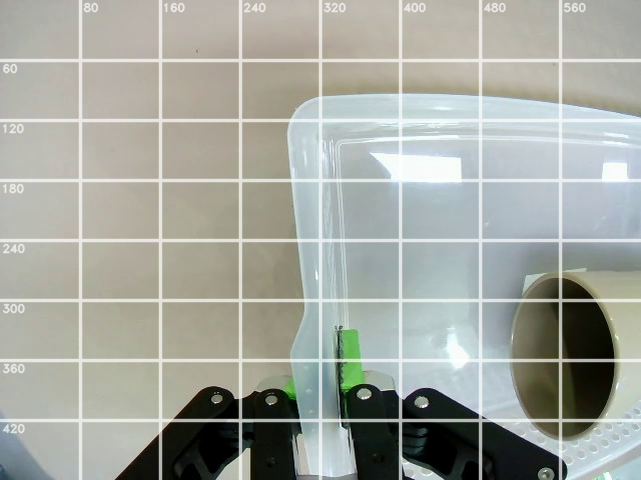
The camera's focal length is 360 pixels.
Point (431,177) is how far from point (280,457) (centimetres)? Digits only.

13.4

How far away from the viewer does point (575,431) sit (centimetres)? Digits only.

13.4

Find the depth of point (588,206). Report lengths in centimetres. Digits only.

16.6

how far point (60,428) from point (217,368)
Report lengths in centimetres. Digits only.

21.7

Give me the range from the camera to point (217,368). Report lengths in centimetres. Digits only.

21.3

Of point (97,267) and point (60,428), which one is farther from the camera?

point (60,428)

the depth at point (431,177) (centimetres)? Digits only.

16.3

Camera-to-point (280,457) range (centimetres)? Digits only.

7.6

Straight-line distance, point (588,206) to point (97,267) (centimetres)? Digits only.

28.8

